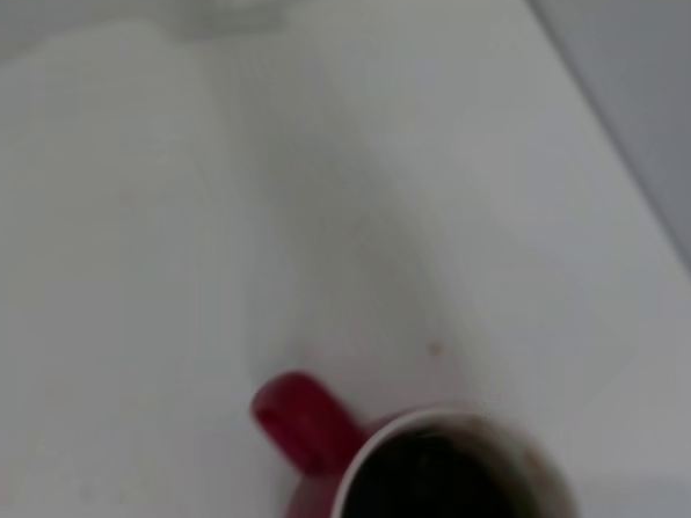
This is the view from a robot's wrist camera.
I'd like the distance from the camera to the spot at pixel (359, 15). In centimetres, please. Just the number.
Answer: 38.8
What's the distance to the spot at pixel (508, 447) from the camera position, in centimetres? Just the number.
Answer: 22.7
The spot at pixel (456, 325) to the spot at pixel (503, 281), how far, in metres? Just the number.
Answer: 0.035
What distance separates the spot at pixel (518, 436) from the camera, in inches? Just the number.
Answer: 8.6
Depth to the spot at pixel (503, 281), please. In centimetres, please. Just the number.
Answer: 34.1
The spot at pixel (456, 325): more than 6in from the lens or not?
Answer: Yep
